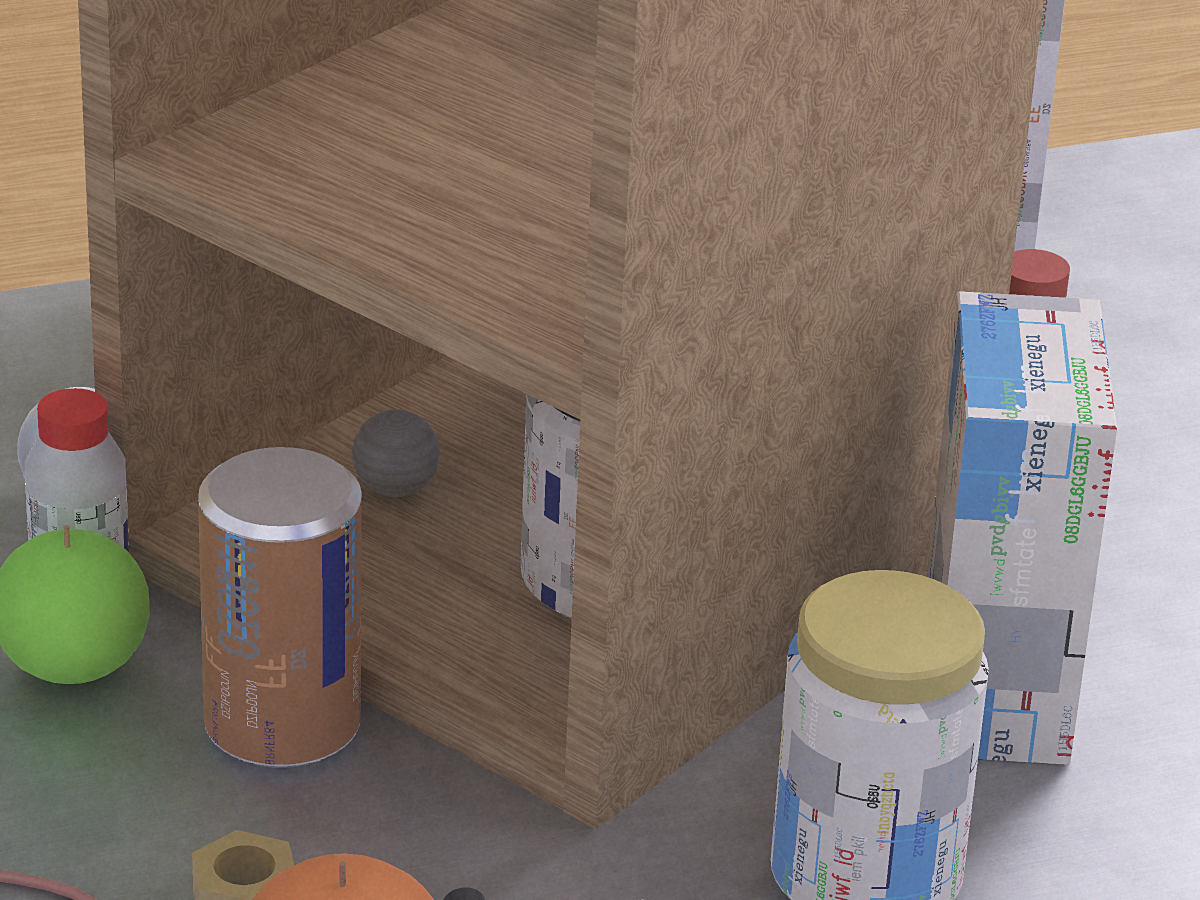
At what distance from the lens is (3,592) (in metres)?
1.518

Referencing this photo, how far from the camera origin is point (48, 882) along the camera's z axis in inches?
56.20

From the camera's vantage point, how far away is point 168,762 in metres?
1.502

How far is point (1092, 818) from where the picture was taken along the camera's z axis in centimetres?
149.5

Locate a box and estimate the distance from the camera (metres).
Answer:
[1026,505], 1.454 metres

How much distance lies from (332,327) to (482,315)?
0.269 m

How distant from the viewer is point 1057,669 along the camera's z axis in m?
1.497

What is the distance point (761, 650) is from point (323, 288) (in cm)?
24.8

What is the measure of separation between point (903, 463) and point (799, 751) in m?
0.211

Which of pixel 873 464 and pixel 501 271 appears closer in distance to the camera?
pixel 501 271

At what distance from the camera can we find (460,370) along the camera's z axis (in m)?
1.737

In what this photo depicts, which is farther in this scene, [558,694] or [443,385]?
[443,385]

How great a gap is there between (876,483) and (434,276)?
23.7 centimetres

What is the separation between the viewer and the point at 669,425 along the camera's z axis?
140.0cm

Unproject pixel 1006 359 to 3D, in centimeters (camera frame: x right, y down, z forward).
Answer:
(16.6, -3.7, 147.1)

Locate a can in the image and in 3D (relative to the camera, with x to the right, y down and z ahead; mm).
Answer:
[281,606], at (-128, 63, 1452)

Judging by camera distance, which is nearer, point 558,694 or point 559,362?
point 559,362

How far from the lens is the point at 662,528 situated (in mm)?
1426

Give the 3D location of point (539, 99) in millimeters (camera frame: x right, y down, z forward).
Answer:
(-26, -152, 1564)
